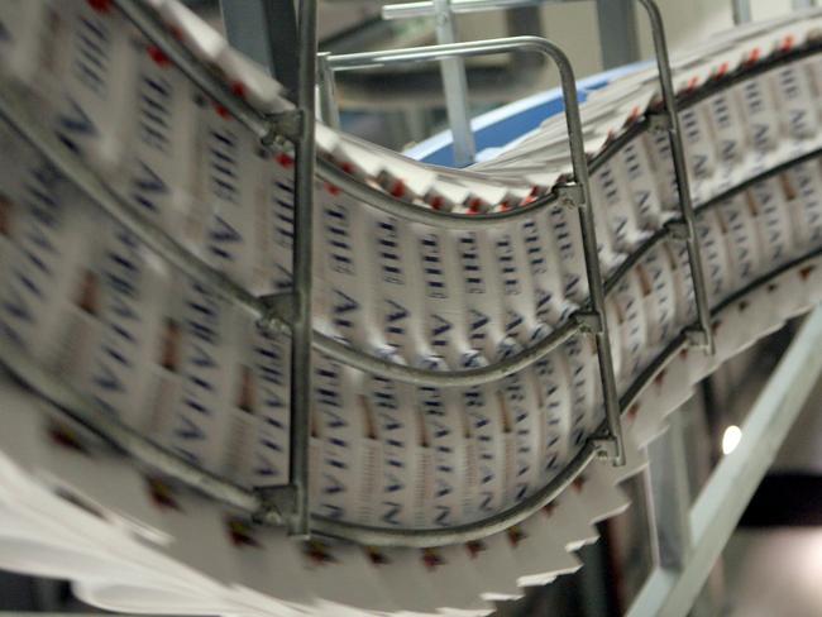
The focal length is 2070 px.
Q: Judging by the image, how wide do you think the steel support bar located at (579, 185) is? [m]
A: About 0.02 m.
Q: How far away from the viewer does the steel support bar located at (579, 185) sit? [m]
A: About 2.69 m.
